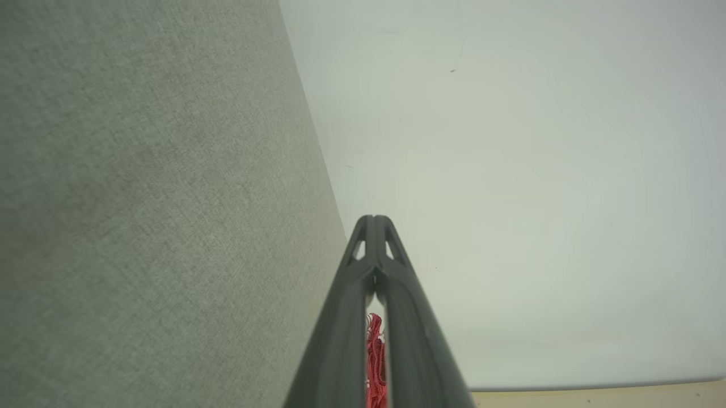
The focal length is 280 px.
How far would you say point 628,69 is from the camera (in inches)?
17.50

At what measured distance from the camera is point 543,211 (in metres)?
0.601

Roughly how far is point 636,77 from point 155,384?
2.415ft

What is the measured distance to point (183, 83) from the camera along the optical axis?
0.171 metres

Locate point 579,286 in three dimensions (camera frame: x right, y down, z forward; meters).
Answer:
(0.569, 0.190, 0.704)

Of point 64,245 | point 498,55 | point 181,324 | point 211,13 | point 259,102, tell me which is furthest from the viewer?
point 498,55

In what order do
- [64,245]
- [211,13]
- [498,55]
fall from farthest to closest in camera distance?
[498,55]
[211,13]
[64,245]

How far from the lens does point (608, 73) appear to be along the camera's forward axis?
17.79 inches

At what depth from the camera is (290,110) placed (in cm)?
33.8

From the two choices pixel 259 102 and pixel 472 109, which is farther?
pixel 472 109

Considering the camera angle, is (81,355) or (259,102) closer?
(81,355)

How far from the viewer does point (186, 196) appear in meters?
0.167

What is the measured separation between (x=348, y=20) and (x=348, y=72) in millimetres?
87

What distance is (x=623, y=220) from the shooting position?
0.590m

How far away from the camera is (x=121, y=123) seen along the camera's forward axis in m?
0.131

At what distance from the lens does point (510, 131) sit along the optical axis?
20.58 inches

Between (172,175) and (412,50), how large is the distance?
1.596ft

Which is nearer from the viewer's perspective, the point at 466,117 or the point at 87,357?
the point at 87,357

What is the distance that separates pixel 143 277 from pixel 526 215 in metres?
0.676

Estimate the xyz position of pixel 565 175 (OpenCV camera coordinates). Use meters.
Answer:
(0.413, -0.081, 0.551)

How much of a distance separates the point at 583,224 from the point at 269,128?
688mm

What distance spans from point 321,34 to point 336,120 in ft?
0.524

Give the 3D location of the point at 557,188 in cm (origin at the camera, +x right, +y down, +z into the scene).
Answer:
(40.7, -5.6, 56.8)
